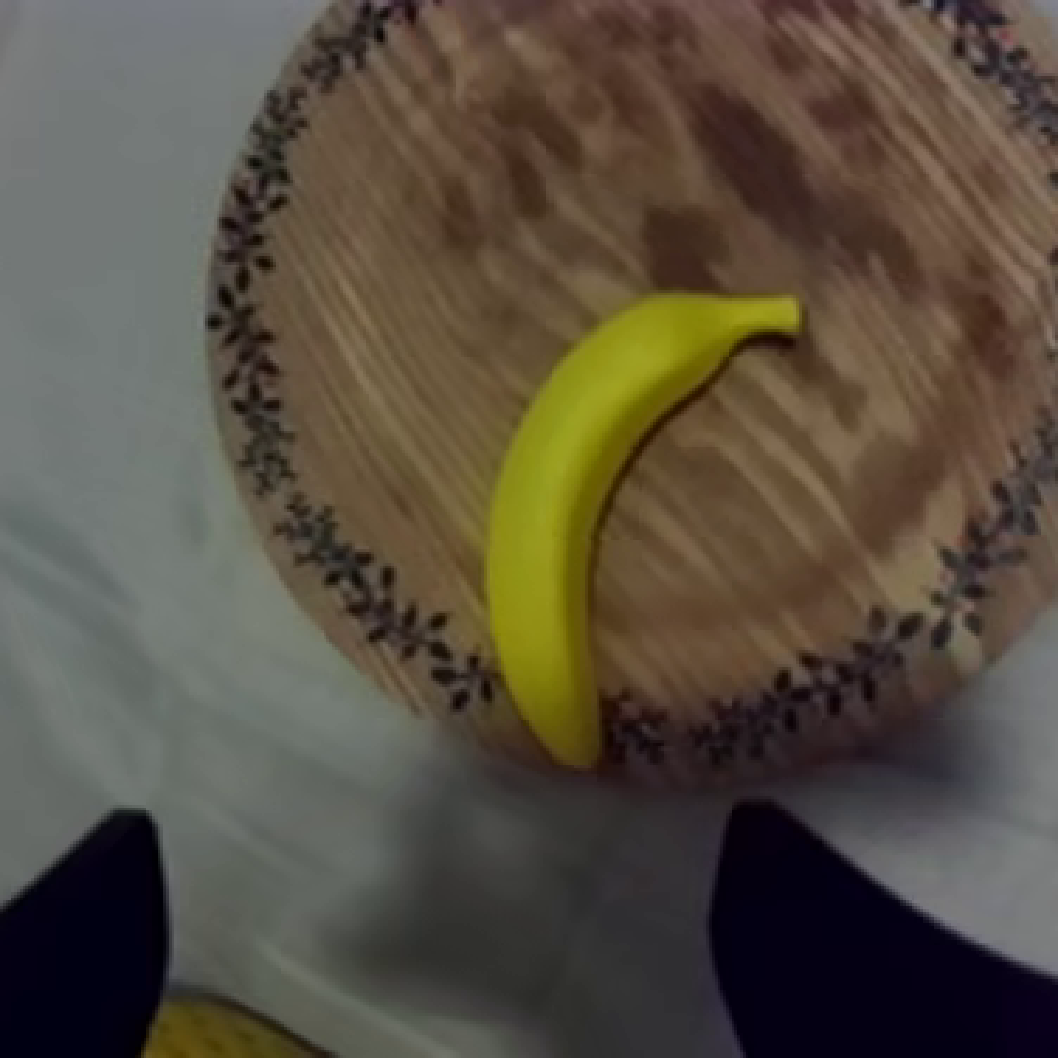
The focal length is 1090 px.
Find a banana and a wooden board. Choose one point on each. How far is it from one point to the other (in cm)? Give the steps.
Banana: pixel (657, 350), depth ≈ 33.5 cm
Wooden board: pixel (524, 158), depth ≈ 37.7 cm
Difference across the image ≈ 8.6 cm
Depth difference = 37.7 - 33.5 = 4.2 cm
Straight-line distance = sqrt(difference across the image^2 + depth difference^2) = sqrt(8.6^2 + 4.2^2) = 9.6 cm
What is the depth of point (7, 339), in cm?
49.3
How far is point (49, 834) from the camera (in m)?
0.491
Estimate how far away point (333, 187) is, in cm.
40.8
